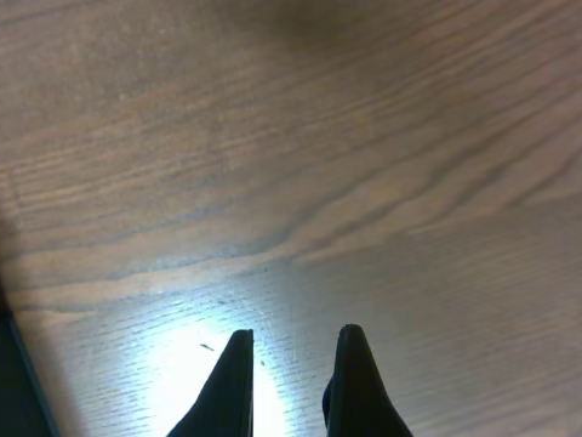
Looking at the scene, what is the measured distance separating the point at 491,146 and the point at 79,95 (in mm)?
266

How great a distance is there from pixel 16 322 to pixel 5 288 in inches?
0.98

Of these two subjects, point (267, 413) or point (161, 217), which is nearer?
point (161, 217)

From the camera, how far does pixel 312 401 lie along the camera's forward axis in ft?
0.914

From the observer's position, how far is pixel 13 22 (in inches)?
8.99

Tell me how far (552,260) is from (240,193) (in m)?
0.212

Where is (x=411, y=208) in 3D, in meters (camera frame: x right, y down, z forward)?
(0.078, -0.007, 0.266)

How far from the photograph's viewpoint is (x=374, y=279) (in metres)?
0.271

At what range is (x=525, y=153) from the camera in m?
0.268

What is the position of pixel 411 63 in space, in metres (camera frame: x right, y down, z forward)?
(0.075, -0.097, 0.254)

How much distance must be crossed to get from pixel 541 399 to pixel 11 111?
409 mm

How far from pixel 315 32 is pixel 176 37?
3.43 inches

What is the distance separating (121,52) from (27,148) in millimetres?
88

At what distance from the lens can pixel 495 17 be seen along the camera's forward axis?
25.4 cm

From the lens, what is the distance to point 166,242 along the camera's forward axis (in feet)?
0.837

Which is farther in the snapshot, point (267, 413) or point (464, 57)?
point (267, 413)

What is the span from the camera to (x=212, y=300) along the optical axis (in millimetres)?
263

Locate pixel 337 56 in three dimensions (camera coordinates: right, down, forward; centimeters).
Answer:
(2.9, -10.1, 24.9)

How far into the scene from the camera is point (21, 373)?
0.248m

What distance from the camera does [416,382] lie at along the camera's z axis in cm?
28.3
